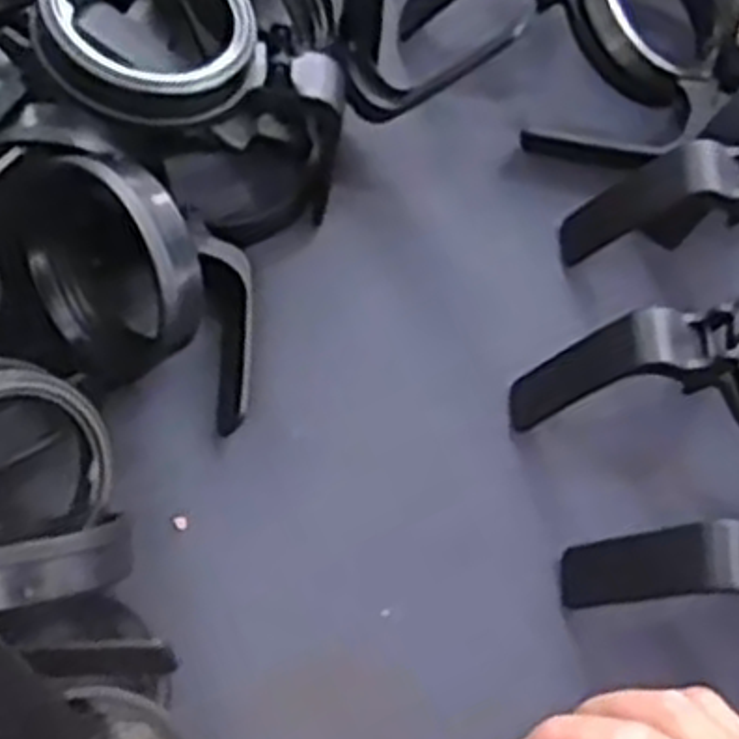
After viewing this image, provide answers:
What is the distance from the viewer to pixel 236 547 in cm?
43.4

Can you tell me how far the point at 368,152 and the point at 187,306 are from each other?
5.74 inches

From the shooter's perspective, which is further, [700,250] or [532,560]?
[700,250]

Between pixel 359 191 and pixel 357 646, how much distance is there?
186 mm

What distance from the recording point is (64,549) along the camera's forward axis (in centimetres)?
37.0

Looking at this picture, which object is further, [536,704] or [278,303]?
[278,303]

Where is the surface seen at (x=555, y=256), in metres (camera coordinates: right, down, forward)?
(0.074, -0.045, 0.488)

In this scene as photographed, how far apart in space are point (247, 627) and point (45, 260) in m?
0.14

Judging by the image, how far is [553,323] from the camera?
1.556 feet

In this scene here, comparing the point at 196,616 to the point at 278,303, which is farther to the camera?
the point at 278,303

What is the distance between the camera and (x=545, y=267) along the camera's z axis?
1.596 ft

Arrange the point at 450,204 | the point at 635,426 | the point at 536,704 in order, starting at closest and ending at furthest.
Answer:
1. the point at 536,704
2. the point at 635,426
3. the point at 450,204

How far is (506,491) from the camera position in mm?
443

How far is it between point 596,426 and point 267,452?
0.403ft

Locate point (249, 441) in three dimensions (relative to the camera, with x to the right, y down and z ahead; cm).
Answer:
(-4.4, 2.6, 45.0)

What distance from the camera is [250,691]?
0.41m

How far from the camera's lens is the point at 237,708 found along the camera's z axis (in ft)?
1.33

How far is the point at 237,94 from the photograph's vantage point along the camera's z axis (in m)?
0.42

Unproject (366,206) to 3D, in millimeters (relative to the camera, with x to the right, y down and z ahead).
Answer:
(-1, -65, 497)

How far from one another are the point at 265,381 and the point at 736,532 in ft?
0.60

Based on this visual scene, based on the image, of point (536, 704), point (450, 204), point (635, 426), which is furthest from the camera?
point (450, 204)

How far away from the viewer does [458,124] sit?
0.51 m

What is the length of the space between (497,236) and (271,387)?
0.366ft
